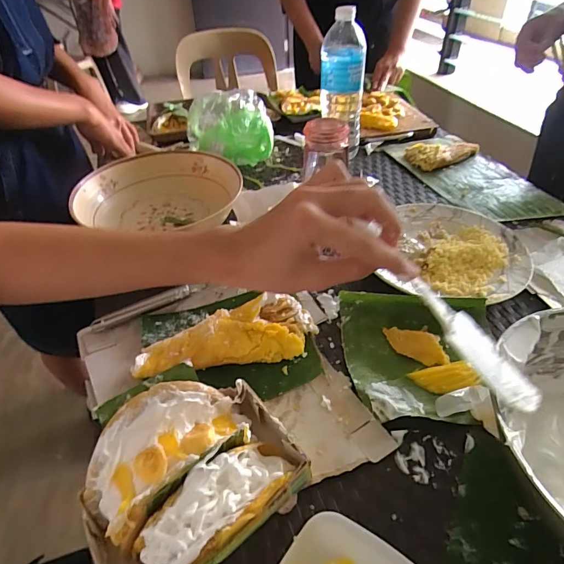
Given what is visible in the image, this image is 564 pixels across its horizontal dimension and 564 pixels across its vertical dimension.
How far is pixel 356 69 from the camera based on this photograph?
0.684 meters

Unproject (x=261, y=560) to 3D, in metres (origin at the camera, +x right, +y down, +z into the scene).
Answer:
(-0.015, 0.206, 0.305)

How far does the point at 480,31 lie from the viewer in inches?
65.97

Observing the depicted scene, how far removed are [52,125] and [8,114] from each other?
8.0 centimetres

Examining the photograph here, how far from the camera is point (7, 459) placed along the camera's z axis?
1.146 meters

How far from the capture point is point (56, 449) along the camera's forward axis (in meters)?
1.164

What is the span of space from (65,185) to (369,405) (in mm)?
687

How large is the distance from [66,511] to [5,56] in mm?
1067

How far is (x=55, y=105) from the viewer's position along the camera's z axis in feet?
2.062

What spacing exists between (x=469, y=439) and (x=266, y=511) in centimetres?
19.5

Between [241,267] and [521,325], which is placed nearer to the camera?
[241,267]

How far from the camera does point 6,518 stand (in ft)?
3.533

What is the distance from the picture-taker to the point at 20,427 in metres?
1.198

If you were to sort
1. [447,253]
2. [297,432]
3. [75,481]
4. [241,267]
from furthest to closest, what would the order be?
[75,481], [447,253], [297,432], [241,267]

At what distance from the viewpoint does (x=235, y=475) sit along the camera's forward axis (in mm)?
321

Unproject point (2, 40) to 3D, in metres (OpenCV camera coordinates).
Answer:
(-0.391, -0.340, 0.569)

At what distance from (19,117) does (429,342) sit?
25.21 inches

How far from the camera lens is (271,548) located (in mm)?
311

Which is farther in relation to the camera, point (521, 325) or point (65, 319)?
point (65, 319)

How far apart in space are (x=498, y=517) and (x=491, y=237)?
37.2cm

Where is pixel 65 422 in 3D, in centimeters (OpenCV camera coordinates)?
(-61.8, 40.2, 119.3)

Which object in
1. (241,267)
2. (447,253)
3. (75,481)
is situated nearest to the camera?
(241,267)

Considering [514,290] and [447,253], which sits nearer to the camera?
[514,290]
